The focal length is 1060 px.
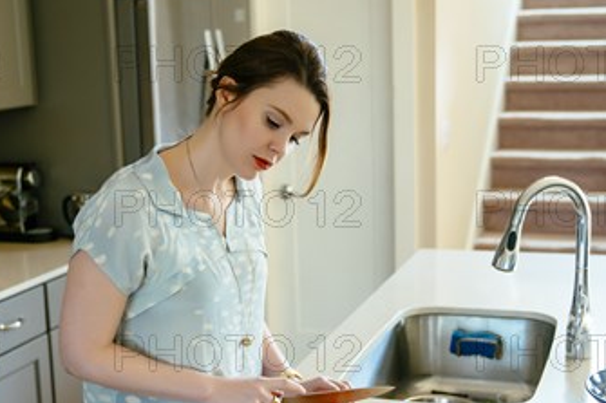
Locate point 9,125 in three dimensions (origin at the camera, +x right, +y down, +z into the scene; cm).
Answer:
(-104, -27, 375)

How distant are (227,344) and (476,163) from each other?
3708mm

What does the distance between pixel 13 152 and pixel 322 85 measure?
2323mm

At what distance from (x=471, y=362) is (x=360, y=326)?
12.4 inches

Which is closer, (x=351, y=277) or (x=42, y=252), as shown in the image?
(x=42, y=252)

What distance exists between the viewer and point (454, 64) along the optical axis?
4.61 metres

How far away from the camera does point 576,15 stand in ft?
20.5

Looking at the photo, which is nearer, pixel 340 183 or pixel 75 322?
pixel 75 322

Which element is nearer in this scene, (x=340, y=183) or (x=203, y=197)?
(x=203, y=197)

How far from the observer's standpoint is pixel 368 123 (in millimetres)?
4315

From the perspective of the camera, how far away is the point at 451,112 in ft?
15.0

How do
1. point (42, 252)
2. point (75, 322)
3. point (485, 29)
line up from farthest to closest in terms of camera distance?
point (485, 29), point (42, 252), point (75, 322)

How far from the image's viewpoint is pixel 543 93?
5.96 metres

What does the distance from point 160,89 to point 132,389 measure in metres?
2.14

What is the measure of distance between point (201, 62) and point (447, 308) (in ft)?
5.29

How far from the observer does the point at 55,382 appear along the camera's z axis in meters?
3.16

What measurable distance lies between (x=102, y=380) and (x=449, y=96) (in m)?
3.13

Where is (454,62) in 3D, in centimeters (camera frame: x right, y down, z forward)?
(65, -60, 461)

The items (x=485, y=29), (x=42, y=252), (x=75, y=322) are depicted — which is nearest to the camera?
(x=75, y=322)

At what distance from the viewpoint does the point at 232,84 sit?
167 centimetres

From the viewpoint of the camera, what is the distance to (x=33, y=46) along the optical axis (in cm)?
365

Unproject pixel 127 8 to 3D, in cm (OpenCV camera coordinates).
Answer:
(-59, -64, 357)

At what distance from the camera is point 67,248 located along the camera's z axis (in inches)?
138
